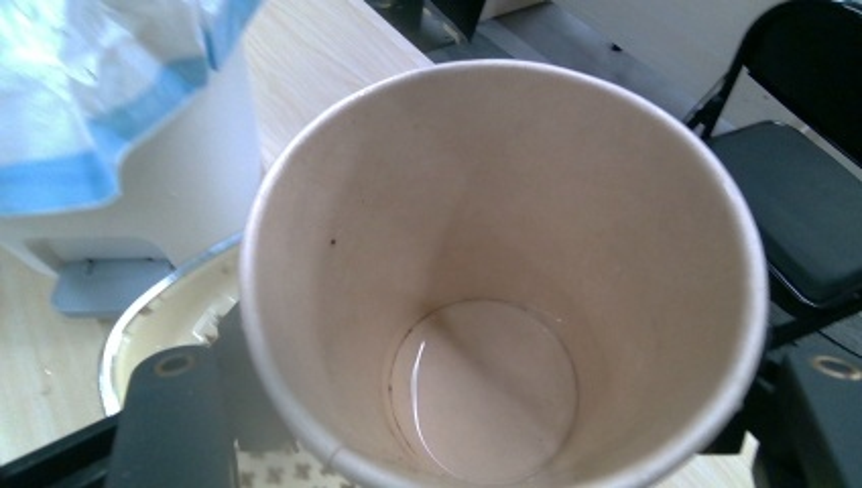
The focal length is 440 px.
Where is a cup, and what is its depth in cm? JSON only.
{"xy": [505, 269], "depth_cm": 15.4}
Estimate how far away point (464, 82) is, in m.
0.09
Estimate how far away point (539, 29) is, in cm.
191.0
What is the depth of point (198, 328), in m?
0.21
